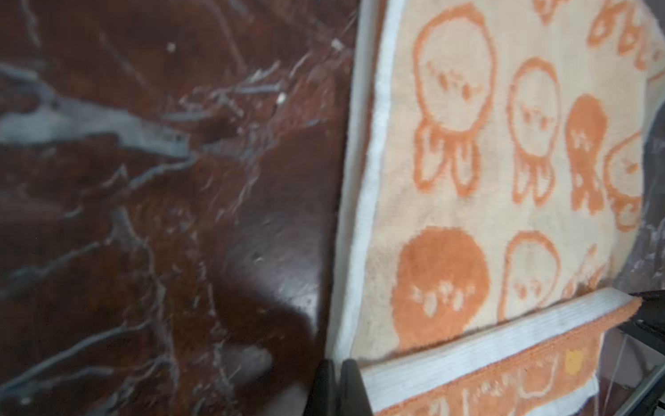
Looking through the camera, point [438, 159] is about 11.0 centimeters away.
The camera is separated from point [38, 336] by 6.7 centimeters.
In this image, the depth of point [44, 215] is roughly 6.6 centimeters.
